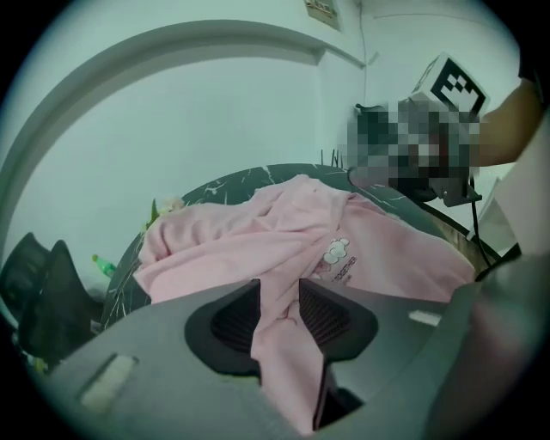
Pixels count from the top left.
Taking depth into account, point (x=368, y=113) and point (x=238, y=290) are 159.2 cm apart.
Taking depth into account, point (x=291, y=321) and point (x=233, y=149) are 82.6 cm apart.
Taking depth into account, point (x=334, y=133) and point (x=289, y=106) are 54.9 cm apart.
